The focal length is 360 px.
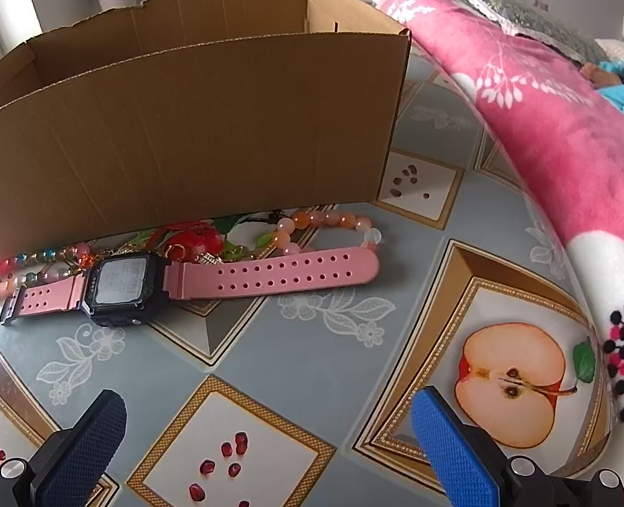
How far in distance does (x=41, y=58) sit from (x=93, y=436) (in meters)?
0.357

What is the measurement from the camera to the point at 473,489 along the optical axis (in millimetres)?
60

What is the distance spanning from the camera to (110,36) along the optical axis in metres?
0.248

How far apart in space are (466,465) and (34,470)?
10.0cm

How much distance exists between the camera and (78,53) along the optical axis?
0.245m

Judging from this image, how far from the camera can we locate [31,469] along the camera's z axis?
0.159 ft

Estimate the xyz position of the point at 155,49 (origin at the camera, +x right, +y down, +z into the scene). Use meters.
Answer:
(-0.142, -0.203, 0.276)

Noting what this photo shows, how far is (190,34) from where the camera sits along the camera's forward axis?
27.8cm

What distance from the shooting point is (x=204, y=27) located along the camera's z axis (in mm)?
277

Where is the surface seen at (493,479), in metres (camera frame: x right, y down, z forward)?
(0.041, 0.046, 0.057)

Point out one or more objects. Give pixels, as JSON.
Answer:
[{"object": "watch", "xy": [192, 281]}, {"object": "pink flowered blanket", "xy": [607, 218]}, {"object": "box", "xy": [169, 148]}, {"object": "beads", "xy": [319, 223]}]

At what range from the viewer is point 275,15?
0.289 metres

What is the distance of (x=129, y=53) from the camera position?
26.9 centimetres

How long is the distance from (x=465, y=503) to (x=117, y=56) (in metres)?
0.391
